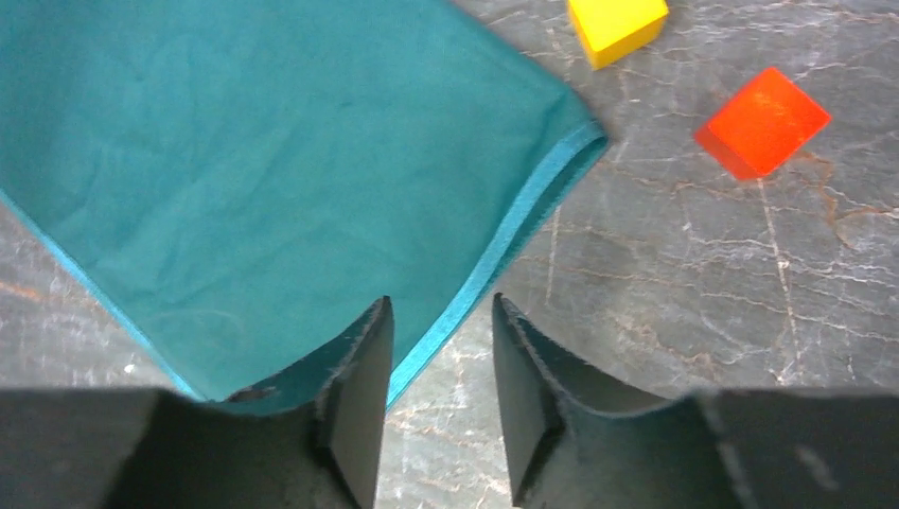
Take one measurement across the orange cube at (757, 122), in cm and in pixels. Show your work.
True span ~ 2.5 cm
Endpoints: (733, 97), (789, 156)
Apparent span = sqrt((789 - 733)**2 + (156 - 97)**2) = 81 px
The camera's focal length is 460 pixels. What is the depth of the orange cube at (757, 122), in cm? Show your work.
Depth = focal length * true span / apparent span = 460 * 2.5 / 81 = 14.2 cm
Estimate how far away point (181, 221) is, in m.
0.245
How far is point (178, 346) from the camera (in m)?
0.255
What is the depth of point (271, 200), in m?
0.228
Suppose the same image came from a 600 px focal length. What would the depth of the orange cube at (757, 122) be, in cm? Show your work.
Depth = focal length * true span / apparent span = 600 * 2.5 / 81 = 18.5 cm
